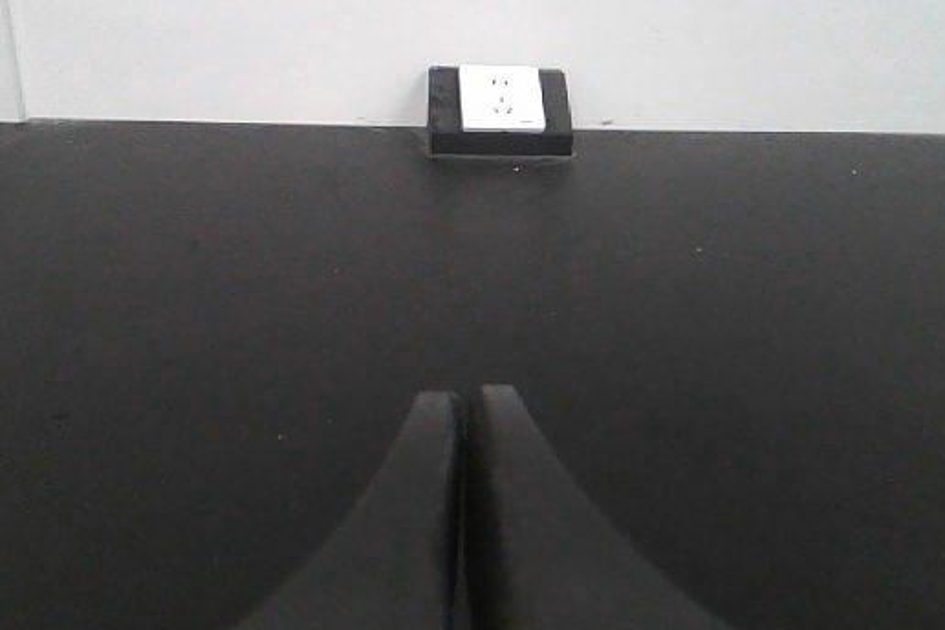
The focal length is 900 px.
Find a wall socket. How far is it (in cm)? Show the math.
Pixel: (502, 99)
Edges: (462, 98), (543, 98)
Apparent size = 543 - 462 = 81 px
Real size: about 8.4 cm
Distance from the camera = focal length * real size / apparent size = 900 * 8.4 / 81 = 93.3 cm
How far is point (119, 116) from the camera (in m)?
0.965
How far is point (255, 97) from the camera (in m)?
0.966
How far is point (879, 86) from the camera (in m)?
1.011
